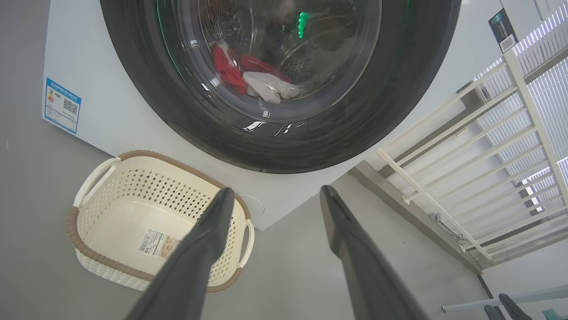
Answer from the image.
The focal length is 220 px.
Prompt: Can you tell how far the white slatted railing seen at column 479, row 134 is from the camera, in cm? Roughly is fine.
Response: 118

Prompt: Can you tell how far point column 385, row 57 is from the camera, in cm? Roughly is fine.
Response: 30

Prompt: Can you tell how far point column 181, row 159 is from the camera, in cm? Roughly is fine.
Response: 48

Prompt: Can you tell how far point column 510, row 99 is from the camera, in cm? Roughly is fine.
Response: 107

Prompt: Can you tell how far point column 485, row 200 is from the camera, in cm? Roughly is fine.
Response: 144

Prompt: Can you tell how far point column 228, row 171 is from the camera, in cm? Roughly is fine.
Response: 49

